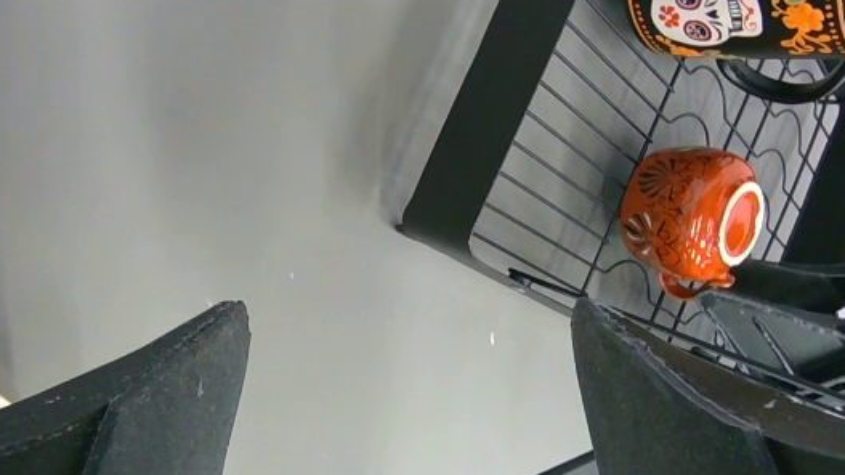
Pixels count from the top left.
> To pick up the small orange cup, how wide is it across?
About 82 millimetres
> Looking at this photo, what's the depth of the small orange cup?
About 352 millimetres
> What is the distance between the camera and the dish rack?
About 345 millimetres
